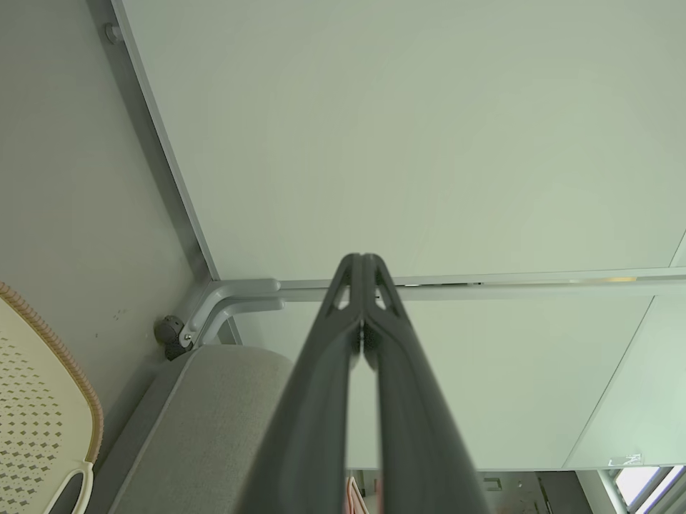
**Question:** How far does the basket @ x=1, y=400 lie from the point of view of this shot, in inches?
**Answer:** 17.0

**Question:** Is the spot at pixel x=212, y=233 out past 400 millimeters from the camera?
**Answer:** Yes

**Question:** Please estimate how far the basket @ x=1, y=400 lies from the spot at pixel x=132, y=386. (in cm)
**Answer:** 30.1

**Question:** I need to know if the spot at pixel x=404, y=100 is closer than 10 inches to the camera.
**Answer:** No

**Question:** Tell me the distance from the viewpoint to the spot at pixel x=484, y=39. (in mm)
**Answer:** 573

